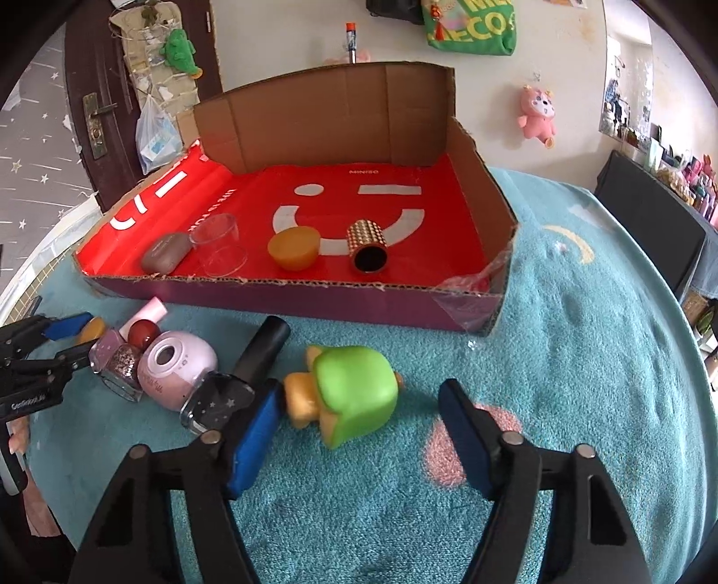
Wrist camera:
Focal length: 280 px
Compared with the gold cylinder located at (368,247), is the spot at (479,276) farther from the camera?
no
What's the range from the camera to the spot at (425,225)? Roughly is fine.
about 21 cm
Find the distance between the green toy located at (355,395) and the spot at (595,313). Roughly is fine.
about 18 cm
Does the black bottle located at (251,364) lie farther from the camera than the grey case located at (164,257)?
no
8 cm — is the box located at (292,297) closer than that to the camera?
no
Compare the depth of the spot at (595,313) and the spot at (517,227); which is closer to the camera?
the spot at (517,227)
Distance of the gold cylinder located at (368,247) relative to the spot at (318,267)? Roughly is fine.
about 4 cm
